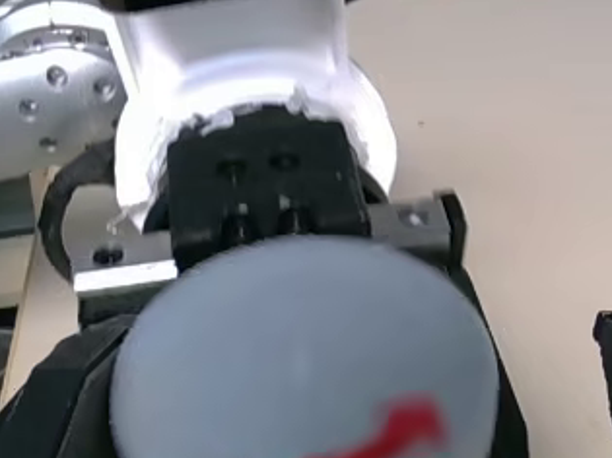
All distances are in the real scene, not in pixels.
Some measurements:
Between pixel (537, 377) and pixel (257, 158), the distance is 7.9 inches.
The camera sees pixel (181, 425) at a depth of 3.9 inches.
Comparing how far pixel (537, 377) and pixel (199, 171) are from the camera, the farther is pixel (537, 377).
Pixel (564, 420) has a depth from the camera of 11.8 inches.
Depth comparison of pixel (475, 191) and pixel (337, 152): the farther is pixel (475, 191).
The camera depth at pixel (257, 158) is 6.6 inches.
